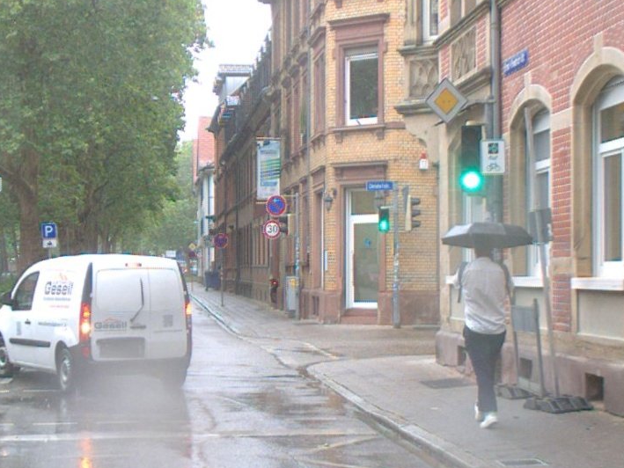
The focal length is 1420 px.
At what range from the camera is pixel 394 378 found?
19964mm

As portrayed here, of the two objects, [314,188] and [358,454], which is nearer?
[358,454]

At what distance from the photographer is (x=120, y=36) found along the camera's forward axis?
5085 centimetres

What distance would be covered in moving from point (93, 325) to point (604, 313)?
6982 mm

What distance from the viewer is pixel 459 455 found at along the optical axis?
12046mm

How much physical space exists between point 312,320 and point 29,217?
13.0m

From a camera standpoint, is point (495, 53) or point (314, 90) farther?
point (314, 90)

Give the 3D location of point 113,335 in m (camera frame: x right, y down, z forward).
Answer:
(-2.62, 1.28, 18.58)

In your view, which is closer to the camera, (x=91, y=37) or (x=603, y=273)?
(x=603, y=273)

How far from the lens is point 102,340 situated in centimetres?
1853

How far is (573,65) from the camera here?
15.7 meters

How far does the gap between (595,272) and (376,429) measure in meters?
2.98

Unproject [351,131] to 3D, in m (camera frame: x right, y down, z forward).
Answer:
(1.02, -2.53, 36.99)

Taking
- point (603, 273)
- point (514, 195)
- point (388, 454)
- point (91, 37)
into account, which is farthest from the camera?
point (91, 37)

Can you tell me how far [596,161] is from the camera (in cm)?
1550

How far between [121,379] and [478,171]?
5.31 meters

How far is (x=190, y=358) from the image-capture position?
1907cm

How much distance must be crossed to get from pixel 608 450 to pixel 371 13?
2612 centimetres

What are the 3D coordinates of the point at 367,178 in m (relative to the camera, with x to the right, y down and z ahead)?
(1.40, -1.35, 36.60)

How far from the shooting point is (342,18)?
37145 millimetres

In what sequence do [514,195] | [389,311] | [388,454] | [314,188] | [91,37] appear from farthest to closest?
1. [91,37]
2. [314,188]
3. [389,311]
4. [514,195]
5. [388,454]

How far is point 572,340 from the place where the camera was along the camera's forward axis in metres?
15.8

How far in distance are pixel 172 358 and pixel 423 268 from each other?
17967 mm
